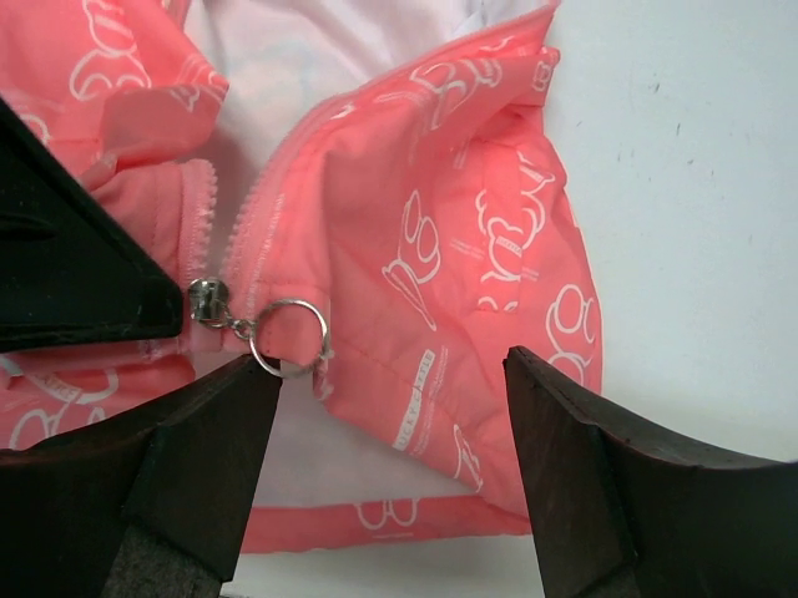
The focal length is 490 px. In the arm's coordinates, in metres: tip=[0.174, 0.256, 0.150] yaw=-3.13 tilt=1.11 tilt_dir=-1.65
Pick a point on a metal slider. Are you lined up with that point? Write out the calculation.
Metal slider: at (206, 299)
Where the gripper would land if lowered straight down: (373, 371)
Error right in the picture ≈ -0.051 m
Error up in the picture ≈ 0.013 m
Picture right, in the arm's axes = (cos(yaw), sin(yaw)) = (cos(-3.13), sin(-3.13)) = (-1.000, -0.012)
Picture up, in the arm's axes = (-sin(yaw), cos(yaw)) = (0.012, -1.000)
Move = error right × picture right + error up × picture up = -0.051 × (-1.000, -0.012) + 0.013 × (0.012, -1.000) = (0.051, -0.012) m
New position = tip + move = (0.174, 0.256) + (0.051, -0.012) = (0.225, 0.244) m
Distance to move = √(0.051² + (-0.012)²) = 0.052 m
Lined up (within 0.02 m)? 0.052 ≥ 0.02, so no
